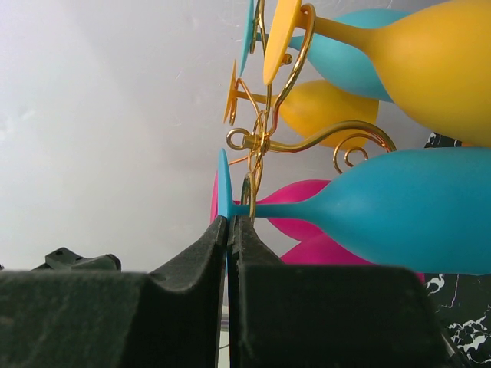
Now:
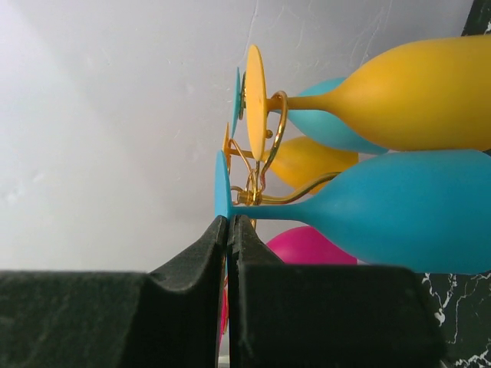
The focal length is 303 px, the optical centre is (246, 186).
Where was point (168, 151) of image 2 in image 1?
[168, 93]
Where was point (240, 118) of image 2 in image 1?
[251, 52]
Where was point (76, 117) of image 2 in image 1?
[67, 48]
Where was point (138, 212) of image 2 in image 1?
[135, 159]
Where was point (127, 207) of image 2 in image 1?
[124, 152]
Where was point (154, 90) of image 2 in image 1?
[155, 21]
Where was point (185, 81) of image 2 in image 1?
[189, 13]
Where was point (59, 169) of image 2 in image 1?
[50, 107]
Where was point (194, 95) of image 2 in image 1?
[199, 30]
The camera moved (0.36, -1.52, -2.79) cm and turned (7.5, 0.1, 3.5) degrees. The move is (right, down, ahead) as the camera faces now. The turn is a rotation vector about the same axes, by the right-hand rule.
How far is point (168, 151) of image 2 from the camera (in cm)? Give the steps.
In image 1: (168, 93)
Lens distortion: small
Corrected for the turn = (168, 93) rotated by (-7.5, -0.1, -3.5) degrees = (166, 140)
Disparity in y = 140 - 151 = -11 px
Pixels from centre = 140 - 186 = -46 px
Depth = (focal length × move down - pixels from centre × move ahead) / disparity = (303 × (-1.52) - (-46) × (-2.79)) / (-11) = (-460.56 - 128.34) / (-11) = -588.9 / (-11) = 53.5 cm
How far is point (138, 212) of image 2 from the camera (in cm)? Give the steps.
In image 1: (135, 159)
Lens distortion: small
Corrected for the turn = (135, 159) rotated by (-7.5, -0.1, -3.5) degrees = (134, 206)
Disparity in y = 206 - 212 = -6 px, too small to triangulate
Estimated depth ≈ 56.7 cm
